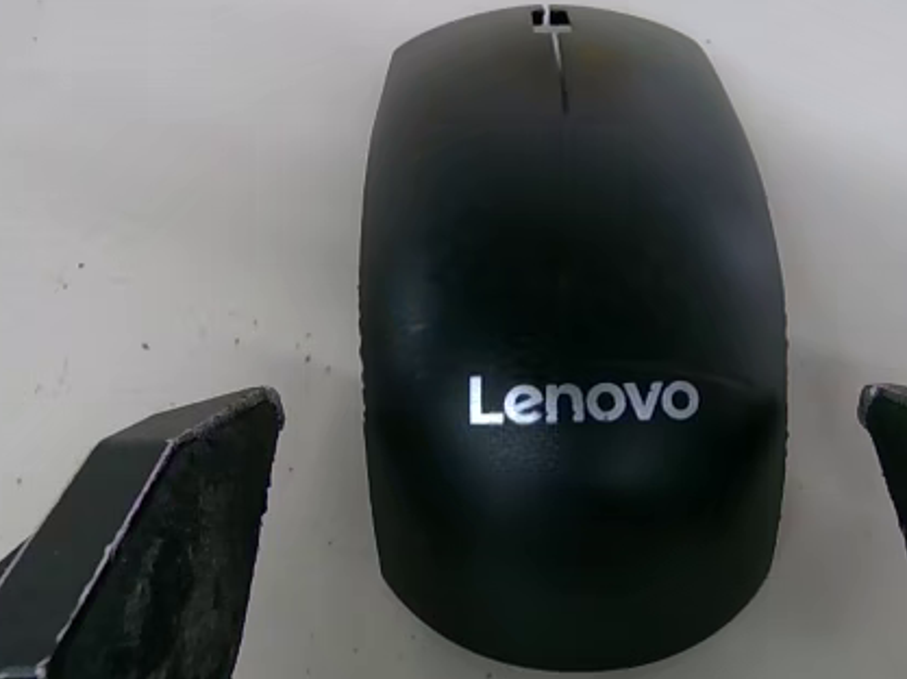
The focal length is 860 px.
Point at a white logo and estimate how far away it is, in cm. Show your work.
Position in the image: (529, 405)
Edge pixels: (470, 401), (699, 401)
Span in pixels = 699 - 470 = 229 px
Actual span ≈ 2.6 cm
Distance from the camera = focal length · actual span / span in pixels = 860 · 2.6 / 229 = 9.8 cm
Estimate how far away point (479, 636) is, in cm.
10.0
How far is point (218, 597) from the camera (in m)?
0.08
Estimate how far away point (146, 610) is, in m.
0.07
